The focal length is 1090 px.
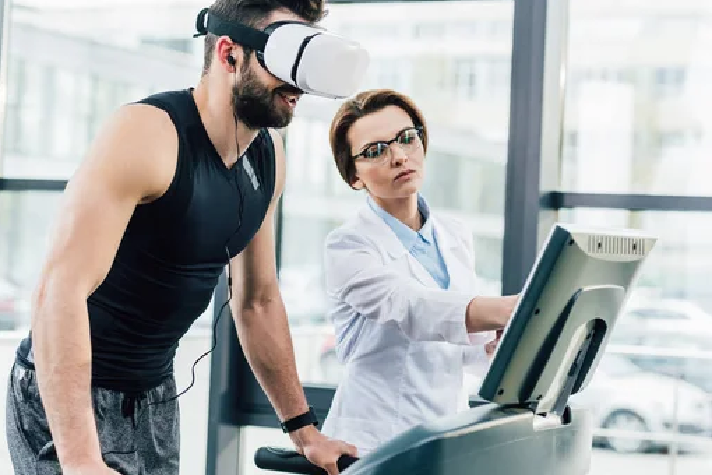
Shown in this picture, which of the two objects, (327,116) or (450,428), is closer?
(450,428)

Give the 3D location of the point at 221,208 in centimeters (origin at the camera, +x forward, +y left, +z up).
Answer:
(188, 23, 5)

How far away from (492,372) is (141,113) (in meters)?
0.77

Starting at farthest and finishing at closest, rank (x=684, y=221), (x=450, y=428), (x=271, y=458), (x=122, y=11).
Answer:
(x=122, y=11), (x=684, y=221), (x=271, y=458), (x=450, y=428)

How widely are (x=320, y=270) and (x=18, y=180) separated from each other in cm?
106

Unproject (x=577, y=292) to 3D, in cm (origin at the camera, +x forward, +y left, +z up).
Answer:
(133, -27, -7)

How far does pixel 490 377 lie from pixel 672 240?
5.83 ft

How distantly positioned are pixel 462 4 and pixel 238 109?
4.88 feet

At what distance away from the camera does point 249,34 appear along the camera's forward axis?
180 cm

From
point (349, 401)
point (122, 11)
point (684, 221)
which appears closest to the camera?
point (349, 401)

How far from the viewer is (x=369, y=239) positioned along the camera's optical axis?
2.18m

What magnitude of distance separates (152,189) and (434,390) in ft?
2.42

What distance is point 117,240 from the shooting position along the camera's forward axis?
1658mm

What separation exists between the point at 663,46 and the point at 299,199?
3.73 ft

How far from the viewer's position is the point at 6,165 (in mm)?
3635

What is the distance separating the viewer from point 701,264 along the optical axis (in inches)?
115

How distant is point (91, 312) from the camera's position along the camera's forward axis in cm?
192

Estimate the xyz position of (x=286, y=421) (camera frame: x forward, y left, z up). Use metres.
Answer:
(2.03, 0.13, -0.34)

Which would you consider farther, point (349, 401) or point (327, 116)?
point (327, 116)

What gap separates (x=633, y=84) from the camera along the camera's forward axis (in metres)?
3.03

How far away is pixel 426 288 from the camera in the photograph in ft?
6.67

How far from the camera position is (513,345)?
1313 millimetres
